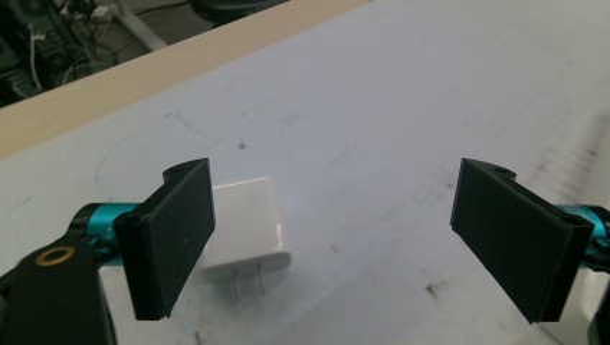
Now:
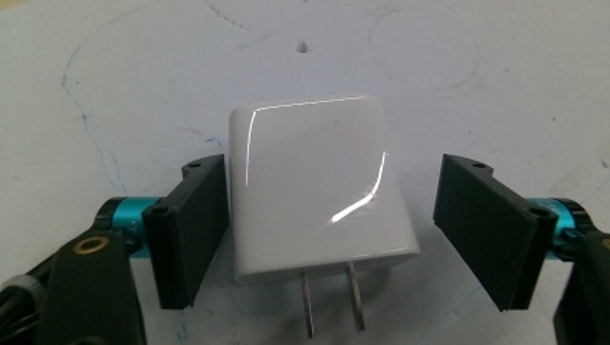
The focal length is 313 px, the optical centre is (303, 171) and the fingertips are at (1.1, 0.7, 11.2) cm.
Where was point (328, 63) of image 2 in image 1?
[257, 154]
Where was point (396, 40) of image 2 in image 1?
[298, 136]
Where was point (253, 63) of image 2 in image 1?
[212, 158]
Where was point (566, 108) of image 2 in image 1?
[395, 169]
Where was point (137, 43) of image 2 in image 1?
[141, 151]
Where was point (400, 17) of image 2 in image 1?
[301, 122]
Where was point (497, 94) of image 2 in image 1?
[356, 164]
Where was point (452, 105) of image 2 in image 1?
[329, 173]
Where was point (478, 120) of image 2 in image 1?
[344, 180]
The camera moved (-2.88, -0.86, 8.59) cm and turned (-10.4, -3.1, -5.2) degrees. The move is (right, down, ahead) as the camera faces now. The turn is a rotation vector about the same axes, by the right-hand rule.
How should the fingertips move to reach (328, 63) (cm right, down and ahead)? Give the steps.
Match in image 1: (257, 154)
Lens distortion: small
Without the rotation = (257, 154) rotated by (10.4, 3.1, 5.2) degrees = (278, 93)
Shift in x = 278 - 328 = -50 px
Pixels from centre = 278 - 303 = -25 px
Depth = (focal length * move right - pixels from centre * move ahead) / shift = (313 * (-2.88) - (-25) * 8.59) / (-50) = (-901.44 - (-214.75)) / (-50) = -686.69 / (-50) = 13.7 cm
Right of the camera = (x - centre x) * depth / focal length = (328 - 303) * 13.7 / 313 = 1.1 cm
Down from the camera = (y - centre y) * depth / focal length = (63 - 171) * 13.7 / 313 = -4.7 cm
From the fingertips = (right, down, depth) - fingertips = (1.1, -4.7, 13.7) - (1.1, 0.7, 11.2) = (0.0, -5.4, 2.5) cm
Between the fingers? no
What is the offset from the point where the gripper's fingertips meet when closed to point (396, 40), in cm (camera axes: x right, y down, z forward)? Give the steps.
Match in image 1: (298, 136)
Lens distortion: small
Without the rotation = (298, 136) rotated by (10.4, 3.1, 5.2) degrees = (321, 77)
Shift in x = 321 - 396 = -75 px
Pixels from centre = 321 - 303 = 18 px
Depth = (focal length * move right - pixels from centre * move ahead) / shift = (313 * (-2.88) - 18 * 8.59) / (-75) = (-901.44 - 154.62) / (-75) = -1056.06 / (-75) = 14.1 cm
Right of the camera = (x - centre x) * depth / focal length = (396 - 303) * 14.1 / 313 = 4.2 cm
Down from the camera = (y - centre y) * depth / focal length = (40 - 171) * 14.1 / 313 = -5.9 cm
From the fingertips = (right, down, depth) - fingertips = (4.2, -5.9, 14.1) - (1.1, 0.7, 11.2) = (3.1, -6.6, 2.9) cm
Between the fingers? no
